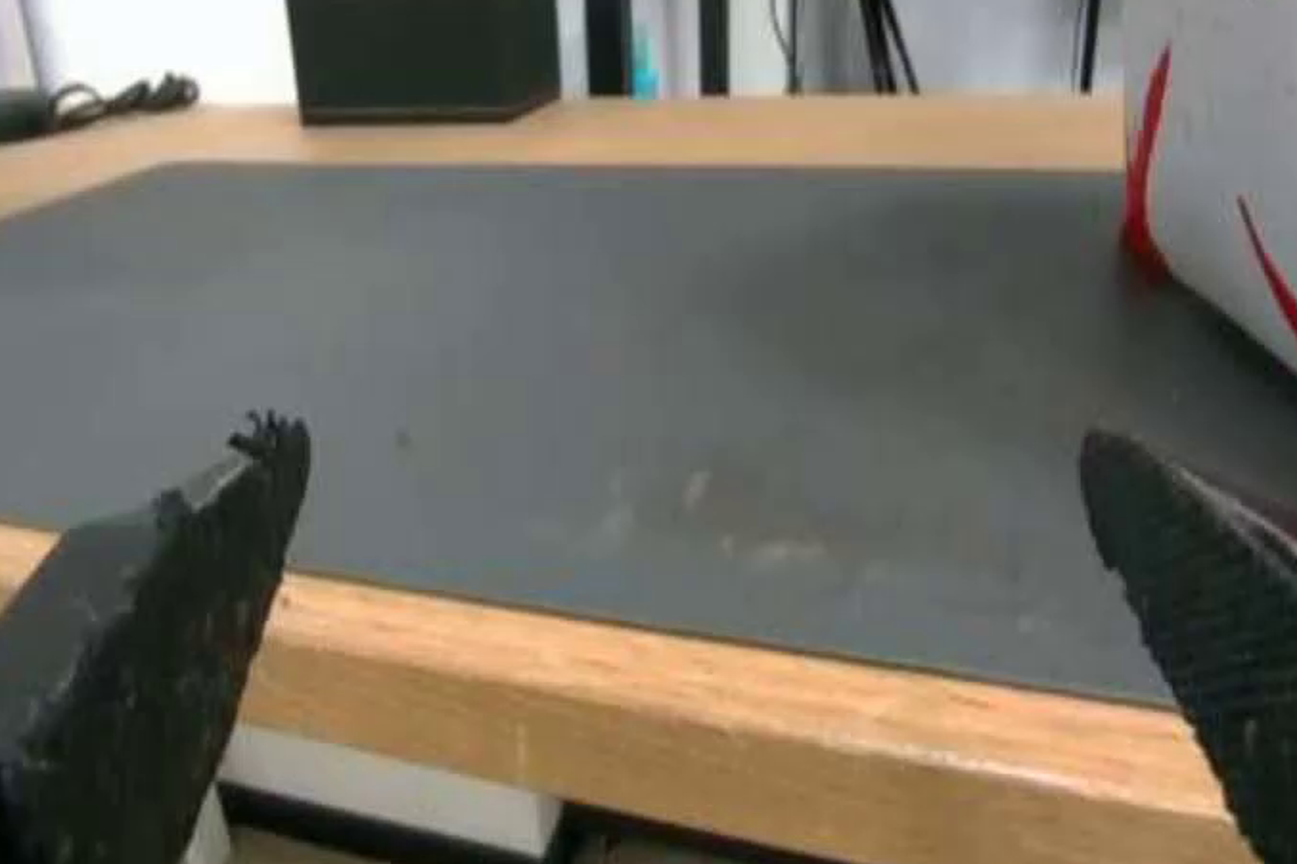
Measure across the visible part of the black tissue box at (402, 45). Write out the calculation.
Real span ≈ 22.7 cm
Edge pixels: (293, 53), (557, 34)
Span in the image = √((557 - 293)² + (53 - 34)²) = 265 px
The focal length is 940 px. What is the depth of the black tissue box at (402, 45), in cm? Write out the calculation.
Depth = focal length × real span / span in the image = 940 × 22.7 / 265 = 80.5 cm
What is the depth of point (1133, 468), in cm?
11.5
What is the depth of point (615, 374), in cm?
33.5
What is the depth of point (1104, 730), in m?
0.189
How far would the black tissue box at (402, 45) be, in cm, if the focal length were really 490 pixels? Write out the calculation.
Depth = focal length × real span / span in the image = 490 × 22.7 / 265 = 42.0 cm
